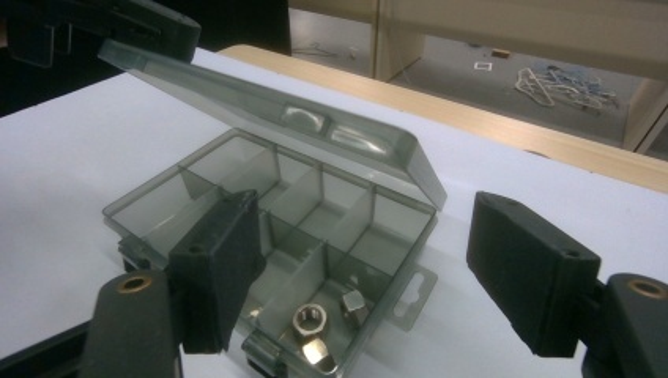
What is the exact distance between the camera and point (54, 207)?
29.8 cm

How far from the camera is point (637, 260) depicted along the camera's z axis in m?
0.244

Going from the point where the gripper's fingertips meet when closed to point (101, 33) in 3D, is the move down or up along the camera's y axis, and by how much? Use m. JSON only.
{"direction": "up", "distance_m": 0.088}

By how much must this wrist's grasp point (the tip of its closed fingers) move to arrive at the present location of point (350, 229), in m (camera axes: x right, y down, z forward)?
(0.003, 0.022, 0.129)

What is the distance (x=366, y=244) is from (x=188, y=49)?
17.5 cm

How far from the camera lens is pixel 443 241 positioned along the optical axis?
26.2 centimetres

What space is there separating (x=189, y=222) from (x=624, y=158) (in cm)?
43.6

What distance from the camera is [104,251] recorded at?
261 mm

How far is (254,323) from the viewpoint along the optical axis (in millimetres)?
174

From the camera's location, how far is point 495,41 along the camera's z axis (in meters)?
1.436

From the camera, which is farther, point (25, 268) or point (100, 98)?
point (100, 98)

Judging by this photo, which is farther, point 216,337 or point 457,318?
point 457,318

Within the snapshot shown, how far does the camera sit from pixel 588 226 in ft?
0.881

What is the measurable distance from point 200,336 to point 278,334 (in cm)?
14.2

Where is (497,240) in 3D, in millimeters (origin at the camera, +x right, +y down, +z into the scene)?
(41, 13, 85)

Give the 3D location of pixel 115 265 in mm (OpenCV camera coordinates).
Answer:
(-160, 56, 251)

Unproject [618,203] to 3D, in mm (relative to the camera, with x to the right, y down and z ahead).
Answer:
(239, 13, 285)

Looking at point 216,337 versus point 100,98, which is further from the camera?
point 100,98

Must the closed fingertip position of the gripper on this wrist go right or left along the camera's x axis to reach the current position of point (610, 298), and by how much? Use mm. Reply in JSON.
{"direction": "right", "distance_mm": 40}

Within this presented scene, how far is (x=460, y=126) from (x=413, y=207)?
225 millimetres

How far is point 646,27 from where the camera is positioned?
3.755 feet

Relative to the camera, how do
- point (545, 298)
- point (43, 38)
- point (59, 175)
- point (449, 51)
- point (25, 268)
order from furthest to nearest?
point (449, 51)
point (59, 175)
point (25, 268)
point (43, 38)
point (545, 298)

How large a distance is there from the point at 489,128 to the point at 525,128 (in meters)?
0.044

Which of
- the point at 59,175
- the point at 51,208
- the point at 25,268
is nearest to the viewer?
the point at 25,268

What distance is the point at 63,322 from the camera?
8.62 inches

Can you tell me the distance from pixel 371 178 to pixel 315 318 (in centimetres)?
10.2

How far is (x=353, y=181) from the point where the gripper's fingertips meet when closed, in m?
0.150
